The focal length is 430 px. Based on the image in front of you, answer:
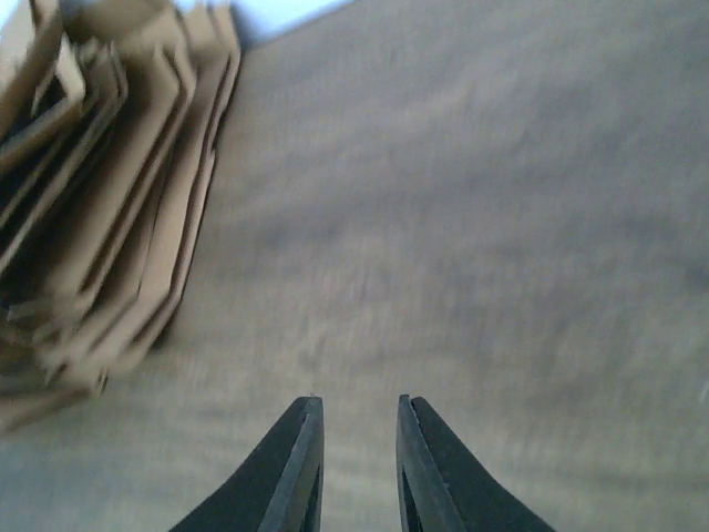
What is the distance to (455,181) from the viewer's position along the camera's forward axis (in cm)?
24.6

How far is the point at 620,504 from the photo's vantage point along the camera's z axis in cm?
15.3

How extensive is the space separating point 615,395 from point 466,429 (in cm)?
6.0

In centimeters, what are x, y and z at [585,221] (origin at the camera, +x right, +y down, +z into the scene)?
(11.0, -2.1, 20.3)

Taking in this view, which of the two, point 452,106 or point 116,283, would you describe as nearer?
point 452,106

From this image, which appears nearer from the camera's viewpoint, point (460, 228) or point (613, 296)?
point (613, 296)

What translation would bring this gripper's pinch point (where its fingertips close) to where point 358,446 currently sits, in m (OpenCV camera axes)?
(0.001, 0.052, 0.112)

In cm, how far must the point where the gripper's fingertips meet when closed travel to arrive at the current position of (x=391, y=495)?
11.8

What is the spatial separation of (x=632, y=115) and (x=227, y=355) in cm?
26.0

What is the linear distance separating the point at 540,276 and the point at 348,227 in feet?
0.382

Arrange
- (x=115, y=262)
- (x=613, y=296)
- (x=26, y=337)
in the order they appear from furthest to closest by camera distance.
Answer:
1. (x=115, y=262)
2. (x=26, y=337)
3. (x=613, y=296)

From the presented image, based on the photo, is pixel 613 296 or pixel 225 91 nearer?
pixel 613 296

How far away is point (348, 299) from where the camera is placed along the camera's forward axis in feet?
0.807

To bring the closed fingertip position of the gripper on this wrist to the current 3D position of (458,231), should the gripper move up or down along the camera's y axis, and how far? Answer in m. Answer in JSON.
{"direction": "up", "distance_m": 0.053}

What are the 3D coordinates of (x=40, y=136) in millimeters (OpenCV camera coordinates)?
(-233, -96, 319)

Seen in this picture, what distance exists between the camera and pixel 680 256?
0.584 feet

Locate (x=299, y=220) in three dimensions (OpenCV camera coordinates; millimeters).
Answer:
(-35, -31, 292)

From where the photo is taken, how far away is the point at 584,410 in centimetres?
17.1

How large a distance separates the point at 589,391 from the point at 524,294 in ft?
0.163

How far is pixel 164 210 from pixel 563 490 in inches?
12.83

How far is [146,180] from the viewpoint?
342 millimetres

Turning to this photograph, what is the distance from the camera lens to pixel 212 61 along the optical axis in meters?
0.426

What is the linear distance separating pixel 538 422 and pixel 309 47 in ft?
1.145

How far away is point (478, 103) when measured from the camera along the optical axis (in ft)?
0.864

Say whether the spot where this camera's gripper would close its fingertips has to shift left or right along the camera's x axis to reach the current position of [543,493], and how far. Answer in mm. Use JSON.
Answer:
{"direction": "right", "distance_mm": 72}

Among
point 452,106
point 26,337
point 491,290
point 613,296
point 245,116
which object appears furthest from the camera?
point 245,116

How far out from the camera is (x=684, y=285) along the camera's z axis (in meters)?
0.173
